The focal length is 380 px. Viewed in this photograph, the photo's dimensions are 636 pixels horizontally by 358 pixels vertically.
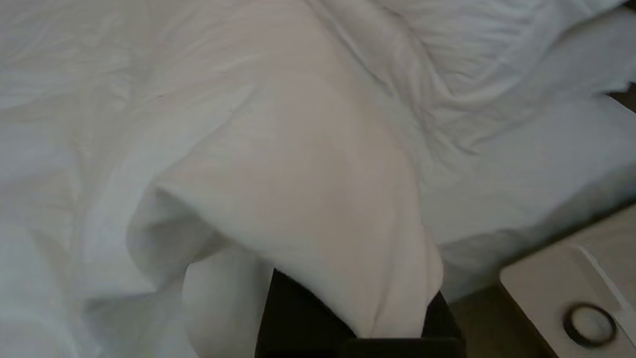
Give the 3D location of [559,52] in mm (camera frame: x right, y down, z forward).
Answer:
(429, -225, 682)

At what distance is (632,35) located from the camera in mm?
681

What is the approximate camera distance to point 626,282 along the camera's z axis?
586 mm

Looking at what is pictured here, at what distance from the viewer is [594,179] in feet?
2.161

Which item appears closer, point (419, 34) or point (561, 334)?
point (561, 334)

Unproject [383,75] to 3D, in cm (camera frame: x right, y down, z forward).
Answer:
(12.7, -20.0, 73.9)

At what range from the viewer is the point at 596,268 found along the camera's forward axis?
60.2 cm

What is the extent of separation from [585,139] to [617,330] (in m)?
0.315

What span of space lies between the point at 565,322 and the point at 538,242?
0.461 feet

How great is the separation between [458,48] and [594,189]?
13.53 inches

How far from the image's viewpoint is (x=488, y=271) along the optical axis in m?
0.677

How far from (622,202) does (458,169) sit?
1.051 feet

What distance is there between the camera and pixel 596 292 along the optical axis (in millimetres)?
585

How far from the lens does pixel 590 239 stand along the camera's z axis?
632mm

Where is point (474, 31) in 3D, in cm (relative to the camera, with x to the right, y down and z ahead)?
(28.8, -27.1, 70.4)

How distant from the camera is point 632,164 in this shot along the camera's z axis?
0.677 meters

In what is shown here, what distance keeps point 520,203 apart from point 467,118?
0.560 feet

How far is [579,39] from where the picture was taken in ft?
2.237

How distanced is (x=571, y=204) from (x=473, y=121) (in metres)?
0.218
